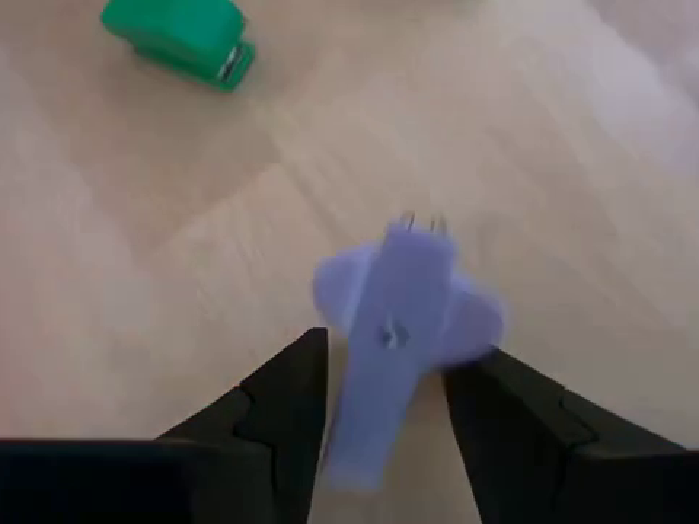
Q1. what depth is the lilac staple remover at
In m, please. Roughly is fine. Tell me briefly. Don't guess: give "unknown" if it isn't shown.
A1. About 0.09 meters.

